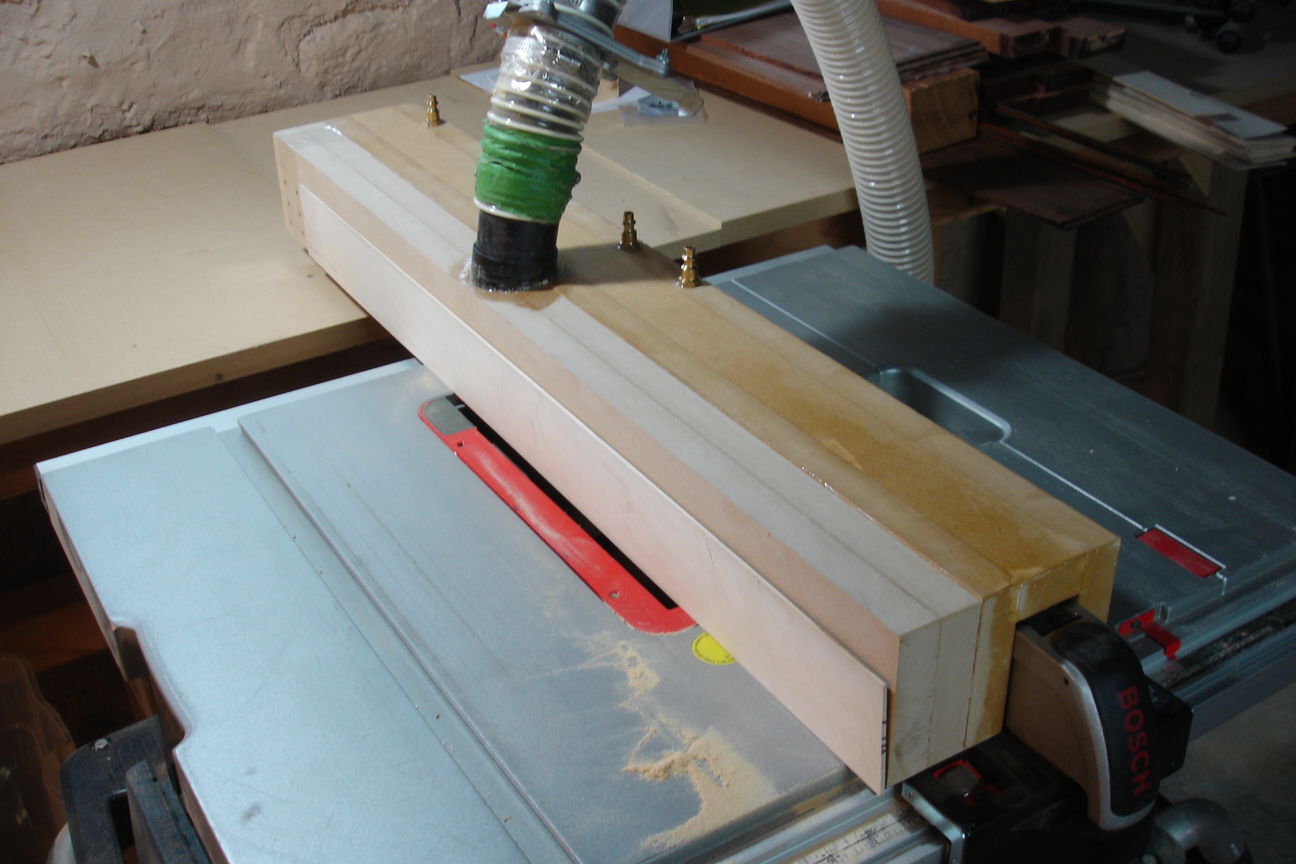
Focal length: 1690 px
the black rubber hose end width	0.2 feet
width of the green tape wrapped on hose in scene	0.2 feet
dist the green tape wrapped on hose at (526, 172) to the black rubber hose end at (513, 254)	0.2 feet
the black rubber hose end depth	4.0 feet
